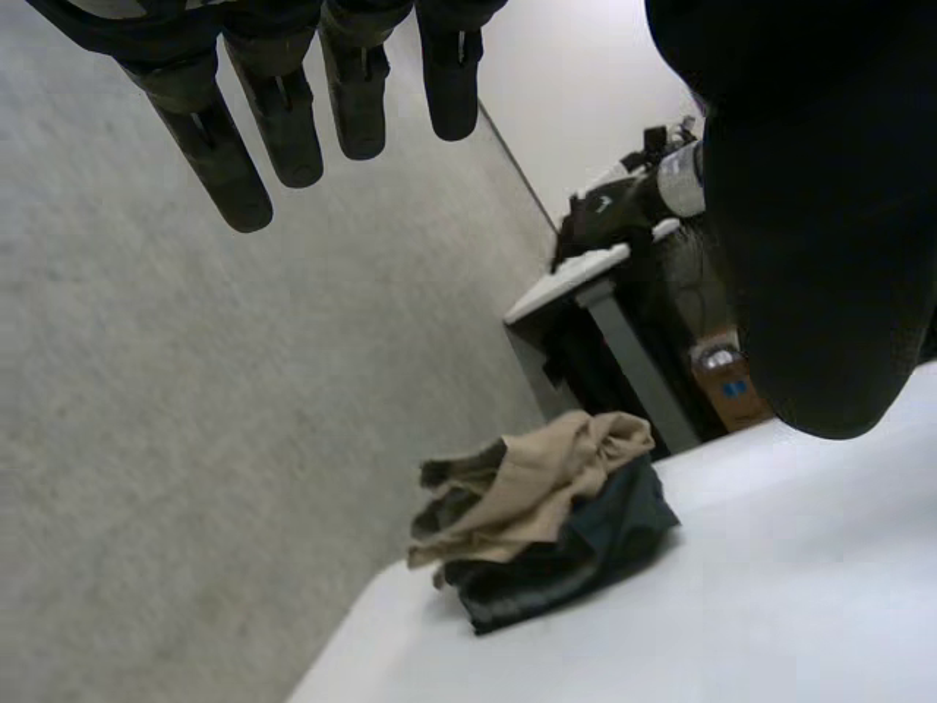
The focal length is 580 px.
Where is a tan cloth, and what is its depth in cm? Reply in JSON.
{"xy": [561, 462], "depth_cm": 55.7}
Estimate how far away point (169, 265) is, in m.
0.87
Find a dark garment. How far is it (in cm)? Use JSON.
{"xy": [612, 533], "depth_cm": 53.3}
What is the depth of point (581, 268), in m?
1.68
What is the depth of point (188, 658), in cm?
64.8
